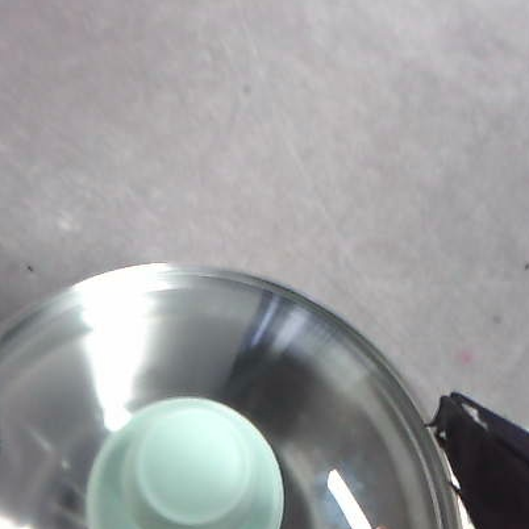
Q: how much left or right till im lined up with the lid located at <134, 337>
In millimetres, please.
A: 28 millimetres to the left
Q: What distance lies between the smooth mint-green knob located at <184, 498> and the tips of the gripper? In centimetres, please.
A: 2.4 centimetres
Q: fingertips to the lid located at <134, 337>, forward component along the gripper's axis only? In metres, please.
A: 0.066 metres
